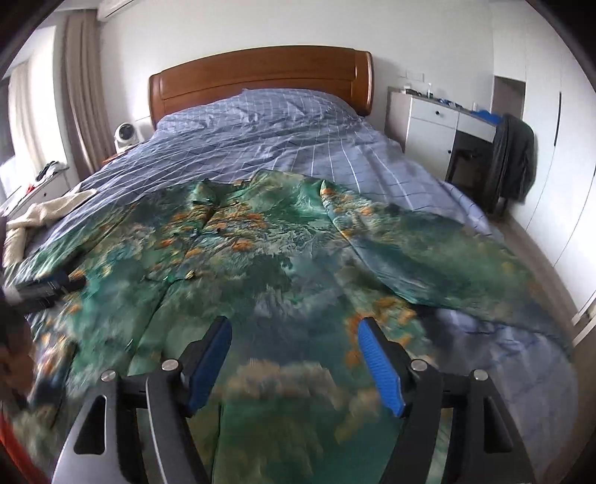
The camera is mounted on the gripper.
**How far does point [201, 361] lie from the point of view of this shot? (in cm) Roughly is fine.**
Roughly 8 centimetres from the viewpoint.

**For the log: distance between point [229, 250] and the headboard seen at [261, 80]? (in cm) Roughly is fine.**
Straight line: 167 centimetres.

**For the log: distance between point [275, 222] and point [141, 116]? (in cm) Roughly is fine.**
They're about 226 centimetres apart.

